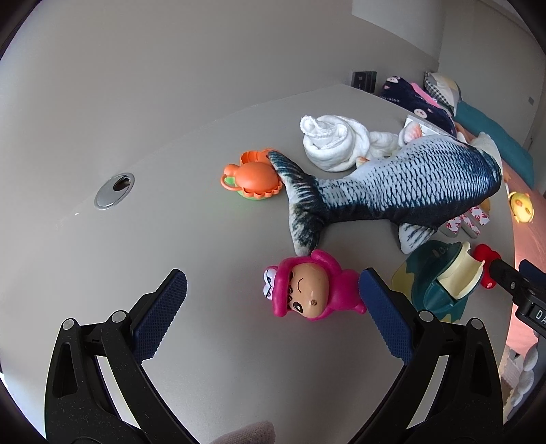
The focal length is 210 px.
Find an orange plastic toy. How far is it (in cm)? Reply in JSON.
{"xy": [255, 179], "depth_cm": 17.4}
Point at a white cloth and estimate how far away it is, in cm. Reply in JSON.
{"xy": [334, 141], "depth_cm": 18.0}
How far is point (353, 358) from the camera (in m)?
0.108
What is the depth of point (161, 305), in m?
0.079
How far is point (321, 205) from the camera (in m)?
0.158
